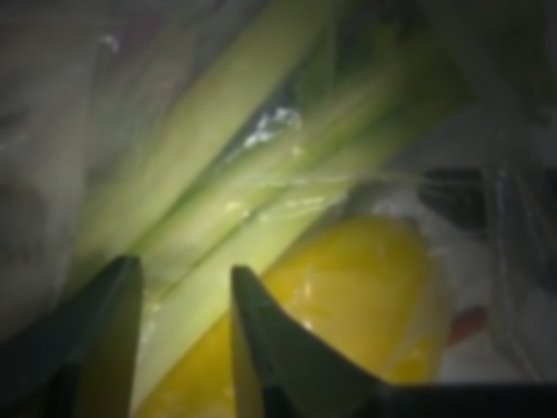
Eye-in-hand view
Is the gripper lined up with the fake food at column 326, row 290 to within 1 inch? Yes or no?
no
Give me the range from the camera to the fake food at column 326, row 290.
approximately 7 inches
